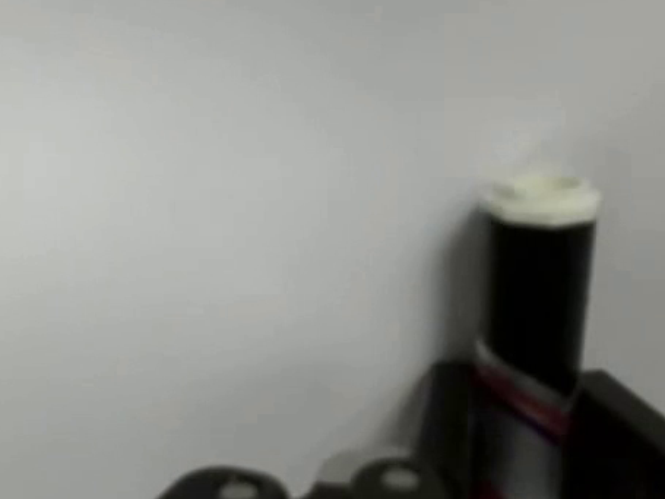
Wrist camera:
Out of point <284, 442> and the marker located at <540, 283>, the one further from the camera is point <284, 442>.
Point <236, 387> lies at roughly 176 mm from the camera.
The range from the camera to point <35, 136> is 166 mm.
The z-distance from the camera to point <94, 423> is 180 mm.
